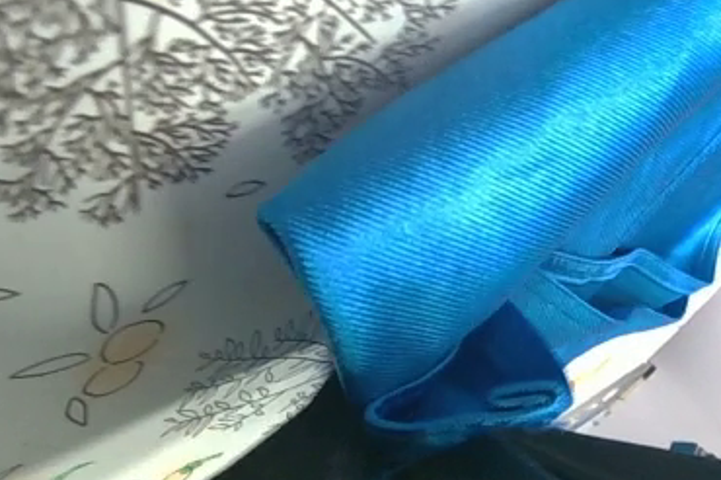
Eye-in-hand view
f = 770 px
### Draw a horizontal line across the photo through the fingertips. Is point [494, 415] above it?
No.

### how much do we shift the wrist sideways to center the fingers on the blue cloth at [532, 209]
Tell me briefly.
Best guess: 1.9 cm right.

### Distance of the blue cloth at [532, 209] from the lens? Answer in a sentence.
The camera is 9.8 cm from the blue cloth at [532, 209].

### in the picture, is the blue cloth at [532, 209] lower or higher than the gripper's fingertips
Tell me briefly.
The blue cloth at [532, 209] is higher in the picture.

